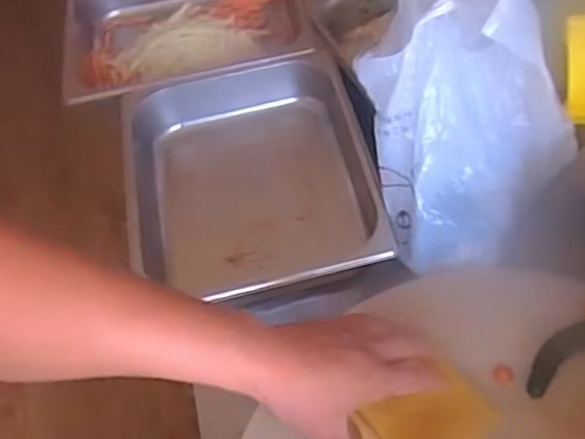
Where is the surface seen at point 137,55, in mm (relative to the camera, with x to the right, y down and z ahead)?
(-205, -217, 927)

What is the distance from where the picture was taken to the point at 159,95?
852mm

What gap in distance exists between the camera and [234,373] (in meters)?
0.472

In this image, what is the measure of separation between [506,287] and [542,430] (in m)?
0.139

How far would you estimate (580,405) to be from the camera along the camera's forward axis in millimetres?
555

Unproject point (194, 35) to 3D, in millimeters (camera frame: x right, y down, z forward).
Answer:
(-129, -243, 923)

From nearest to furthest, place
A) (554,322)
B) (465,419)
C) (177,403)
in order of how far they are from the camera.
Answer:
(465,419), (554,322), (177,403)

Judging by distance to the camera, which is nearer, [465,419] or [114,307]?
[114,307]

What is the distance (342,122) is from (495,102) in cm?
25.5

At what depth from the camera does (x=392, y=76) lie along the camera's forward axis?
1.991ft

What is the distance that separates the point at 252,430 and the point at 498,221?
29.5 cm

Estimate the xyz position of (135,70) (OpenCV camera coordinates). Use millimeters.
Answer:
(-208, -198, 928)

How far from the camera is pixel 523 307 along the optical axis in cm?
62.0

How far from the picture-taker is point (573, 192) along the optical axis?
23.81 inches

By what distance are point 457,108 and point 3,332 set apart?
403mm

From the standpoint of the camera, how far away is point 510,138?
635 mm

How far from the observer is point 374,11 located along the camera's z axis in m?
0.954

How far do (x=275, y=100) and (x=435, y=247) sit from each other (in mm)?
319

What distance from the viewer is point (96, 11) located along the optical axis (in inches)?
40.37

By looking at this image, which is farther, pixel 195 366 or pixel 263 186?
pixel 263 186

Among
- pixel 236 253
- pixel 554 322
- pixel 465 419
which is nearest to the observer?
pixel 465 419

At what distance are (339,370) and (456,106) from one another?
0.260 meters

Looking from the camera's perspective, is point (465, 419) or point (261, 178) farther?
point (261, 178)
